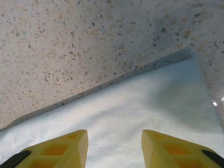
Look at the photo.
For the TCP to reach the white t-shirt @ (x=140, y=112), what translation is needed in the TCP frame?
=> Right: 22 millimetres, up: 0 millimetres, forward: 27 millimetres
